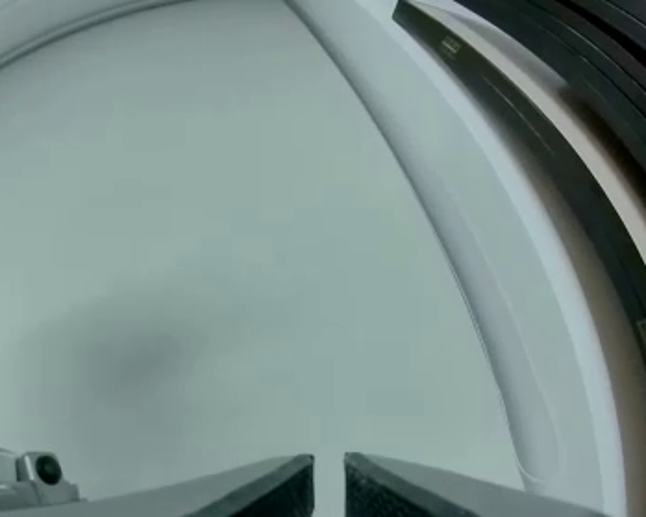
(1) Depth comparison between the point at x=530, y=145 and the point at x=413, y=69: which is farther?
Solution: The point at x=413, y=69.
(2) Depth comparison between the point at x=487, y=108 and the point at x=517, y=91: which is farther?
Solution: The point at x=487, y=108.
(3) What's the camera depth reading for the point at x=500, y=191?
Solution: 47.6 cm.
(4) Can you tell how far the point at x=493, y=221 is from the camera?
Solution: 50.5 cm.
